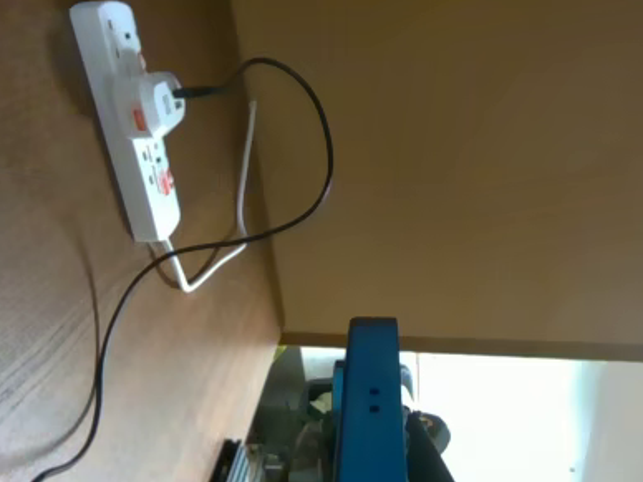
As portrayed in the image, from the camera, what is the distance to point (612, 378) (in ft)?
9.345

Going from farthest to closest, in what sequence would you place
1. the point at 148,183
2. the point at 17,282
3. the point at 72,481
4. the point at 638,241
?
the point at 638,241 > the point at 148,183 > the point at 72,481 > the point at 17,282

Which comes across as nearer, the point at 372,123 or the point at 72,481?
the point at 72,481

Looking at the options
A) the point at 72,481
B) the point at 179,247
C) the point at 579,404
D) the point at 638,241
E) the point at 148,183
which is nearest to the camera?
the point at 72,481

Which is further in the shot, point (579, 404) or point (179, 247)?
point (579, 404)

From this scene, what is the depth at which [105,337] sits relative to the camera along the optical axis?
471 mm

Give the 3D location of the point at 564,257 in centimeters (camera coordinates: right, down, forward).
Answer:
(41.1, 2.8, 87.6)

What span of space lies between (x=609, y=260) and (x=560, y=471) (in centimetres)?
294.5

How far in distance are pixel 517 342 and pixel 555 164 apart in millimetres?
350

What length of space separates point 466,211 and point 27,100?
65.8 cm

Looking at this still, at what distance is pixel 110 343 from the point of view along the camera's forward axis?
1.574ft

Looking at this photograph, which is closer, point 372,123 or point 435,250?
point 372,123

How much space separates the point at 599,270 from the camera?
2.865 ft

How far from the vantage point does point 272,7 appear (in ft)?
2.656

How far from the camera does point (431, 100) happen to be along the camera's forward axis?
80.8 centimetres

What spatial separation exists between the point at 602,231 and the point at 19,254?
80.5 centimetres

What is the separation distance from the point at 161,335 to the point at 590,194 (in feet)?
2.168

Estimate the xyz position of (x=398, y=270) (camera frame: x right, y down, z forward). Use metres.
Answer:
(0.140, 0.054, 0.960)

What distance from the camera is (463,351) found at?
3.323ft

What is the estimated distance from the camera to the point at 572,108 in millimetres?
765

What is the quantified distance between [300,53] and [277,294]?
43.2cm

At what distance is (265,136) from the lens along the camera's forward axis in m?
0.905

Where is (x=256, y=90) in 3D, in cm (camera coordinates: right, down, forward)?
(-10.2, -23.9, 87.4)
